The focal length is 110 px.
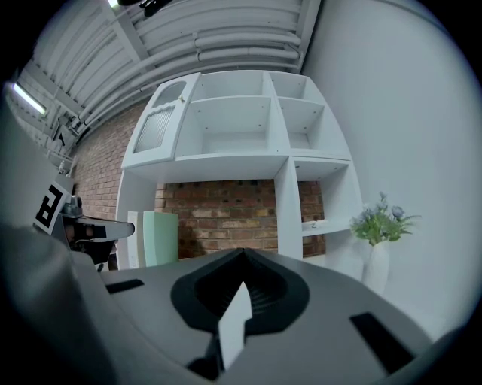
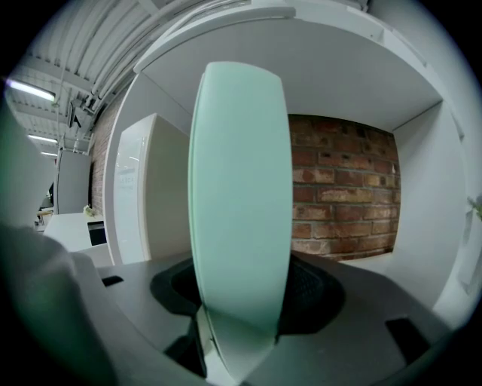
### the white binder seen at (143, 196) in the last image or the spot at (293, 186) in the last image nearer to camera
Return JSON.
{"answer": "white binder seen at (143, 196) in the last image"}

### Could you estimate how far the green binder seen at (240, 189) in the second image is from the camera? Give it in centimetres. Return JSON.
{"answer_cm": 4.5}

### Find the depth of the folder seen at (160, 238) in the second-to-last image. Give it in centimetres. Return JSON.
{"answer_cm": 33.5}

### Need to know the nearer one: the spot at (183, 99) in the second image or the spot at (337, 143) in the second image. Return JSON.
{"answer": "spot at (183, 99) in the second image"}

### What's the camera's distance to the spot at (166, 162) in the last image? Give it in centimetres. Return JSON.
{"answer_cm": 7.5}

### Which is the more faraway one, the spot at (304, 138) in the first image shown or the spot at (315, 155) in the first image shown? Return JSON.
{"answer": "spot at (304, 138) in the first image shown"}

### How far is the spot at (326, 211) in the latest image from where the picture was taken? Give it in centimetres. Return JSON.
{"answer_cm": 31.4}

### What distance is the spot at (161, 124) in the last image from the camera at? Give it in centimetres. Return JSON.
{"answer_cm": 6.5}

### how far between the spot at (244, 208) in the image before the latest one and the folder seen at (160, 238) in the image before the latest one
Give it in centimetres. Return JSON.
{"answer_cm": 42.4}

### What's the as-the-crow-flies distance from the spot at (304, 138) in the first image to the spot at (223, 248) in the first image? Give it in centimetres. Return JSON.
{"answer_cm": 83.2}

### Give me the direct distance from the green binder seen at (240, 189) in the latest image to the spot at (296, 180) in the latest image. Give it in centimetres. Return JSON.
{"answer_cm": 33.7}

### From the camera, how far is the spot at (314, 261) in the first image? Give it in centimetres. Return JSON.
{"answer_cm": 48.3}

